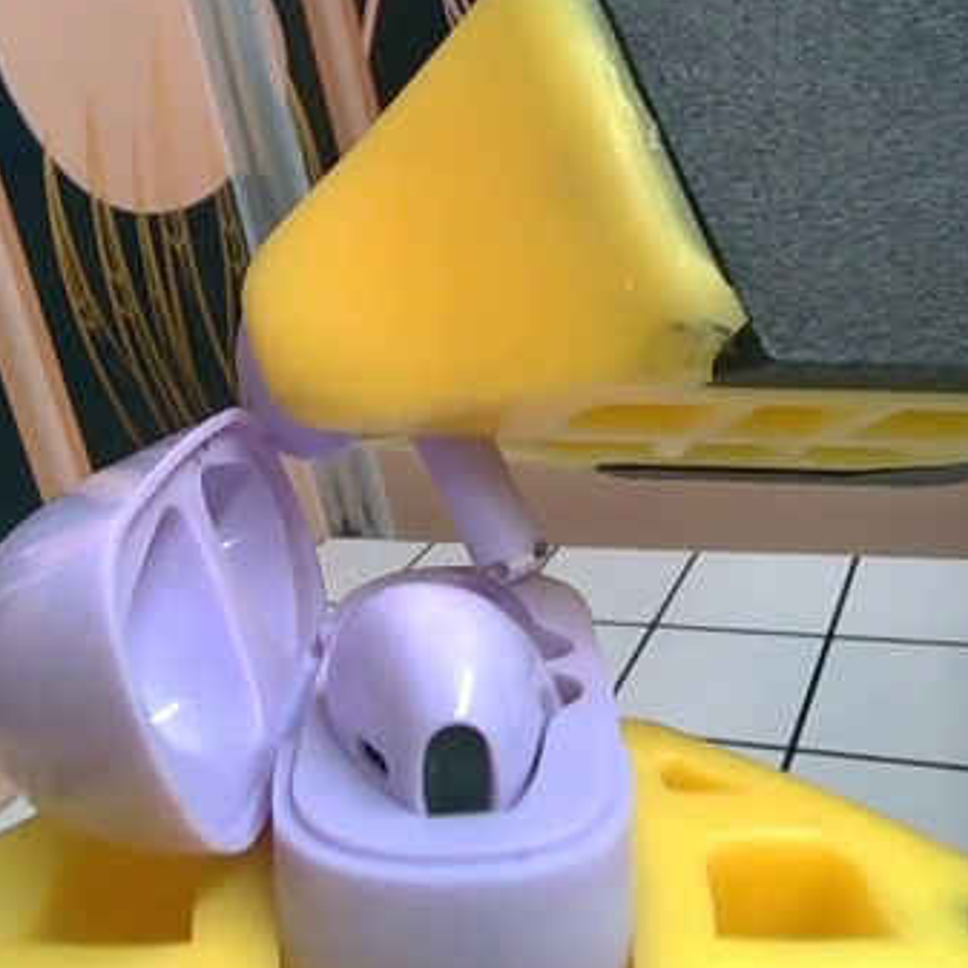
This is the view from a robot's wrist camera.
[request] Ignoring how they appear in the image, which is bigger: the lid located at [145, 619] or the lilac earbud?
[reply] the lid
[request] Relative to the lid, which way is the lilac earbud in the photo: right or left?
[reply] right
